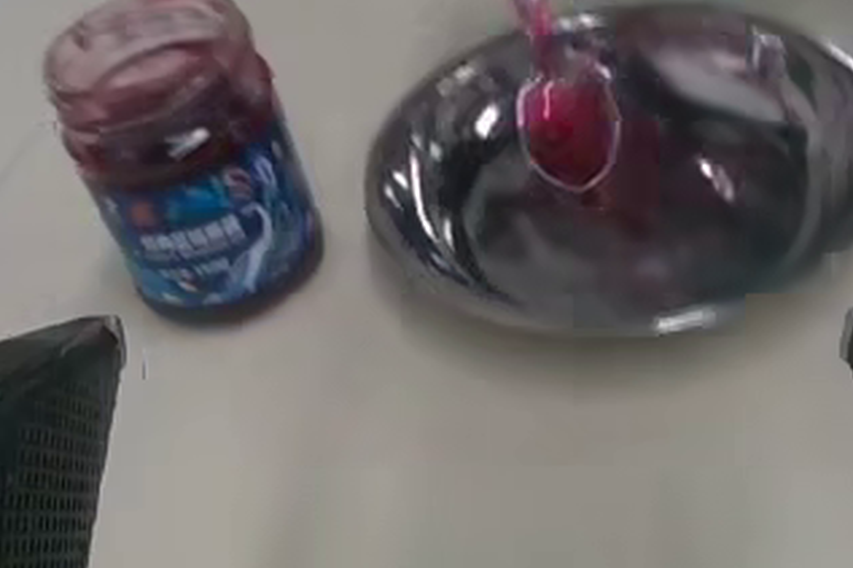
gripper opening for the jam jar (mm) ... 52
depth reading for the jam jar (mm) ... 256
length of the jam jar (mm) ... 90
